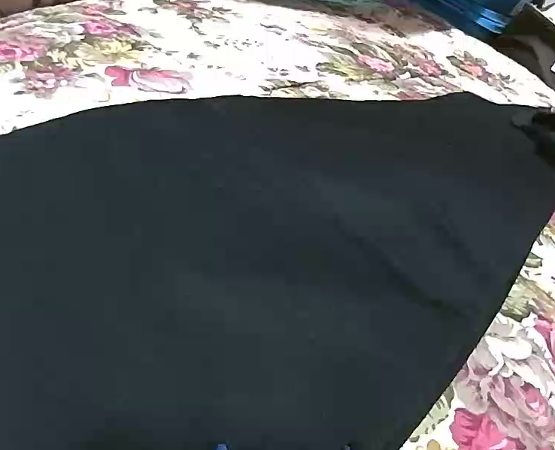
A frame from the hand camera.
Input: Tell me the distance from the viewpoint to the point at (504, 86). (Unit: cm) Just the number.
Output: 57.4
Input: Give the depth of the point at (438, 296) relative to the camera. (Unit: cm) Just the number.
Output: 19.4
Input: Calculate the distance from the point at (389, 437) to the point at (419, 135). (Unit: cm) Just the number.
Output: 21.6
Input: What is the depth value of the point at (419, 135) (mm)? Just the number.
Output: 299
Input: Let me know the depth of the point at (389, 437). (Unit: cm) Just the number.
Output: 13.8
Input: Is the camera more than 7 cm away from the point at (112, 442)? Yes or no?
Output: yes
